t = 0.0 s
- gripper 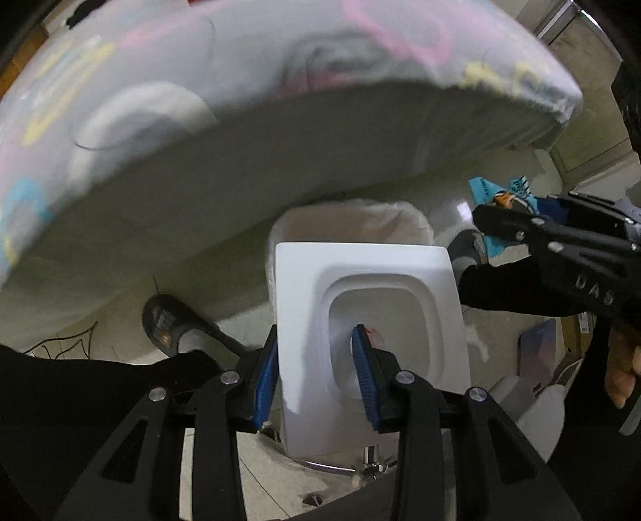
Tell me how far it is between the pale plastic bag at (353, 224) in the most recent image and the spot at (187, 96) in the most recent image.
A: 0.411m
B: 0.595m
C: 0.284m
C
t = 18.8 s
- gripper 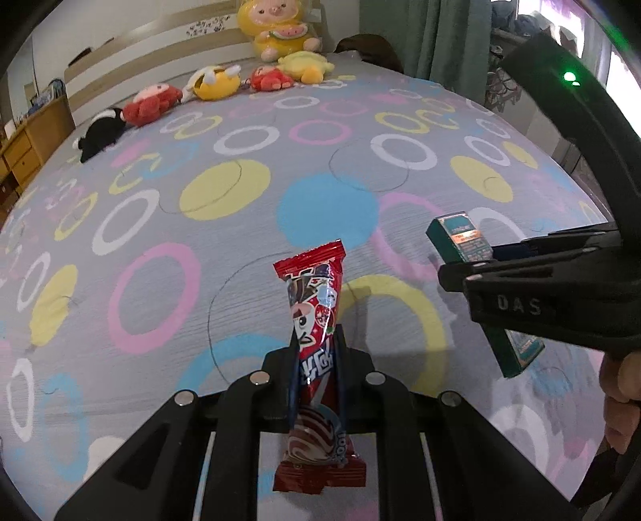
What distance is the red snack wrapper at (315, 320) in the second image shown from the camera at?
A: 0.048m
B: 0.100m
B
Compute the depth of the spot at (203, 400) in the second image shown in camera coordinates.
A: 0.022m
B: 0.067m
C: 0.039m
B
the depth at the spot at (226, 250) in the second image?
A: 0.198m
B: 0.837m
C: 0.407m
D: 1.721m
A
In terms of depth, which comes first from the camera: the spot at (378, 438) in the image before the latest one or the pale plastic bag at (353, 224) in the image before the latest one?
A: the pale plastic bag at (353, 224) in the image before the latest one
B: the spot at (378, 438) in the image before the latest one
B
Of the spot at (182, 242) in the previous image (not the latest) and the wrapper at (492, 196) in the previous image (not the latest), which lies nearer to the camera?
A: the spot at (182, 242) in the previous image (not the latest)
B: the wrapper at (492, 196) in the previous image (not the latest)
B
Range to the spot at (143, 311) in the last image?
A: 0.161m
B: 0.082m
A
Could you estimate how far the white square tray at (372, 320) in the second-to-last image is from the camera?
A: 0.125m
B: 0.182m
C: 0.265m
A
